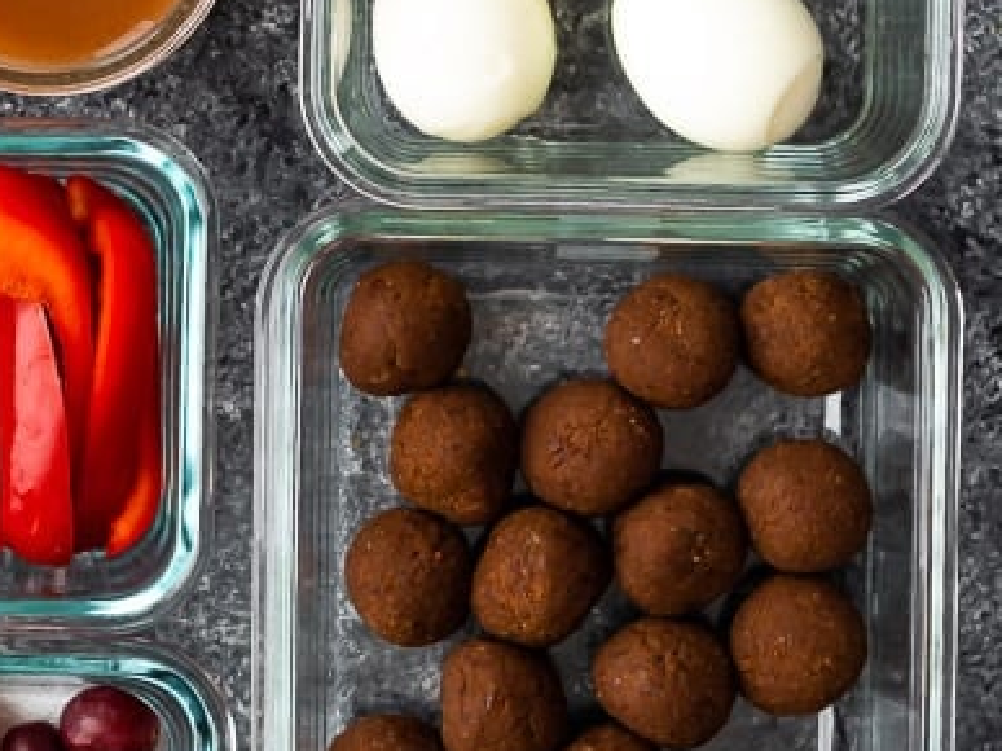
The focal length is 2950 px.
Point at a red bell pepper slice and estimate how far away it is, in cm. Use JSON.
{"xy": [120, 374], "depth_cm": 68.7}
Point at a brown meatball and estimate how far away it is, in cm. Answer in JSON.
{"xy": [679, 547], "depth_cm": 68.2}
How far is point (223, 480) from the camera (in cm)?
71.4
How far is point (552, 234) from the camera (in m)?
0.70
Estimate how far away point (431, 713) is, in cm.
71.7
